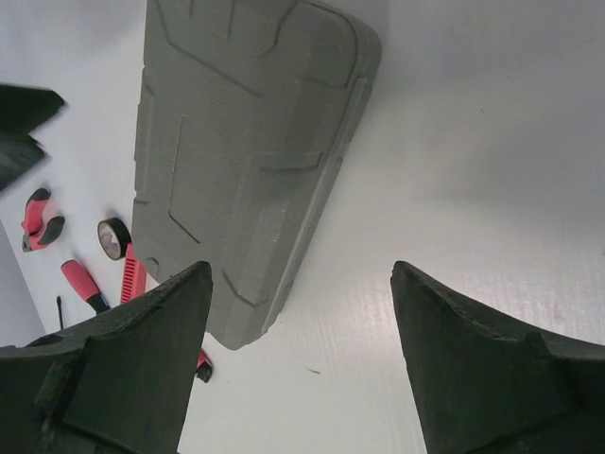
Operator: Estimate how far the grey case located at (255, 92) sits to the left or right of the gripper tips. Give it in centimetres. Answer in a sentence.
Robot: Measured sideways from the fingers, the position of the grey case located at (255, 92) is 1.9 centimetres to the left.
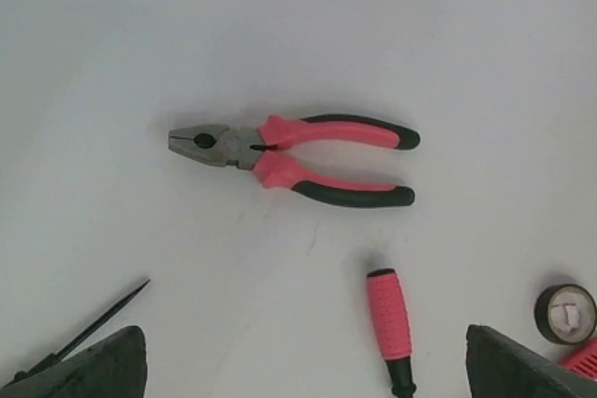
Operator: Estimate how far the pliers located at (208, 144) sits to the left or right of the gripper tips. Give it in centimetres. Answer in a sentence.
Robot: Measured sideways from the fingers, the position of the pliers located at (208, 144) is 6.1 centimetres to the left.
